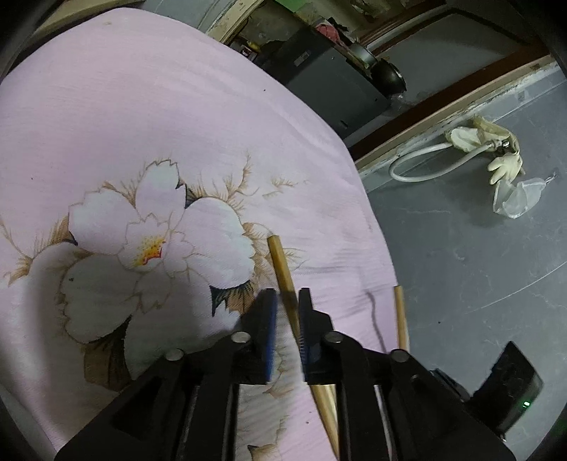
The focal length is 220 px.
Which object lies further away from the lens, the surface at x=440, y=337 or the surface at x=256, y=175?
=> surface at x=440, y=337
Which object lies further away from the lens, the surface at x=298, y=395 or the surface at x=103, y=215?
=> surface at x=298, y=395
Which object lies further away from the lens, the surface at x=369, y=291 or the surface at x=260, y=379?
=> surface at x=369, y=291
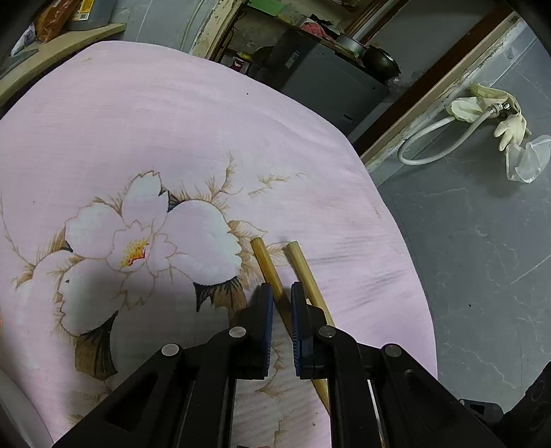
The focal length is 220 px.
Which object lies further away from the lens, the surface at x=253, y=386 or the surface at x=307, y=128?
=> surface at x=307, y=128
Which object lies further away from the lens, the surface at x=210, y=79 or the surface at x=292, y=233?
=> surface at x=210, y=79
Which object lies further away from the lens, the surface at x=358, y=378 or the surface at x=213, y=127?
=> surface at x=213, y=127
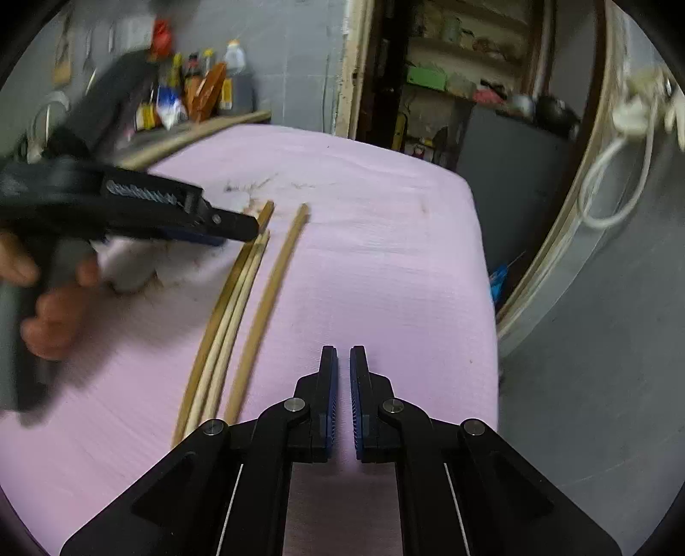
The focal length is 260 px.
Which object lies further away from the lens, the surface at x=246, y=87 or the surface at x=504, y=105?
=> surface at x=504, y=105
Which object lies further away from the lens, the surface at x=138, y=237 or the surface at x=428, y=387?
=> surface at x=138, y=237
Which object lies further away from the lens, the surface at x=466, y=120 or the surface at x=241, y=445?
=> surface at x=466, y=120
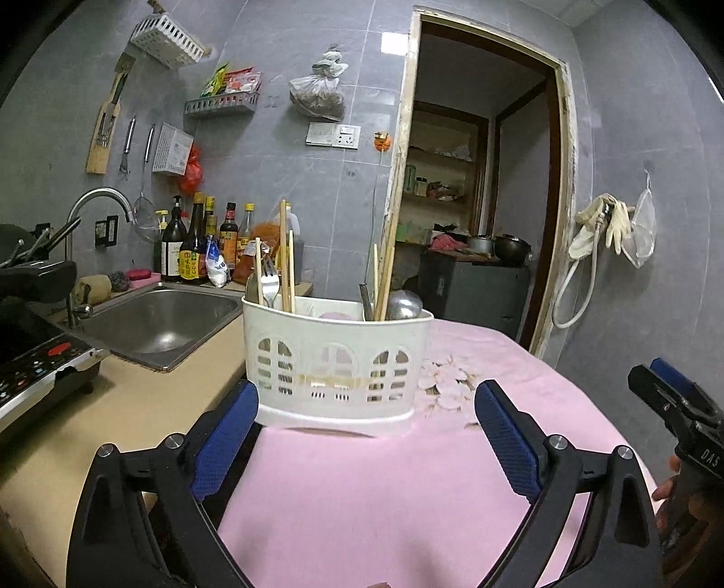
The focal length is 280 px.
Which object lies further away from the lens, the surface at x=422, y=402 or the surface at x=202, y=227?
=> surface at x=202, y=227
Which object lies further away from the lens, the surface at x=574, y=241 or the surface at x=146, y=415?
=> surface at x=574, y=241
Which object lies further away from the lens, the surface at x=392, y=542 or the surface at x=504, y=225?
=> surface at x=504, y=225
